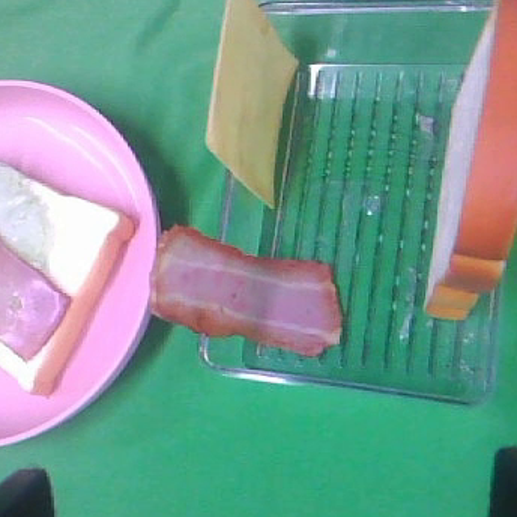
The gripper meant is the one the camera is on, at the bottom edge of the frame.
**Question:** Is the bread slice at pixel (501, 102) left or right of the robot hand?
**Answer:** right

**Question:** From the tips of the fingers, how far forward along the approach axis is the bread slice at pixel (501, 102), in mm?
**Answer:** 160 mm

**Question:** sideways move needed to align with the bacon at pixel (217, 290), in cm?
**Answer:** left by 1.5 cm

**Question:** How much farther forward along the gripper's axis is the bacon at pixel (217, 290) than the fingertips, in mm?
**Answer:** 235 mm

